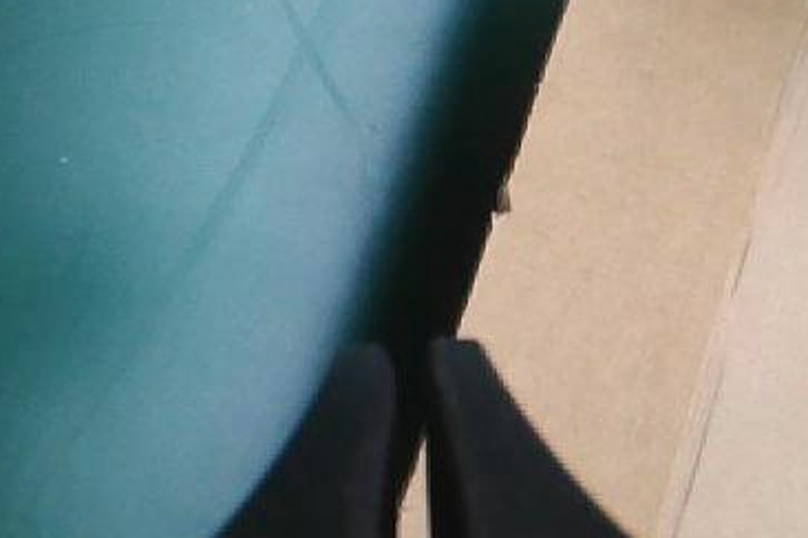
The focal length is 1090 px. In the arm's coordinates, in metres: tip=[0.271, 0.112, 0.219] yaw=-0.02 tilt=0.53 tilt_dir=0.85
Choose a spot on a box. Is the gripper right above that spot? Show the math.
Box: pixel (793, 296)
Where the gripper would land: (182, 296)
Gap right in the picture ~ 0.177 m
Gap up in the picture ~ -0.010 m
Picture right, in the arm's axes = (cos(yaw), sin(yaw)) = (cos(-0.02), sin(-0.02)) = (1.000, -0.020)
Picture up, in the arm's axes = (-sin(yaw), cos(yaw)) = (0.020, 1.000)
Move = gap right * picture right + gap up * picture up = 0.177 * (1.000, -0.020) + (-0.010) * (0.020, 1.000) = (0.177, -0.014) m
Target = tip + move = (0.271, 0.112) + (0.177, -0.014) = (0.448, 0.098) m
Length of the move = sqrt(0.177**2 + (-0.014)**2) = 0.178 m
Lined up (within 0.02 m)? 0.178 >= 0.02, so no
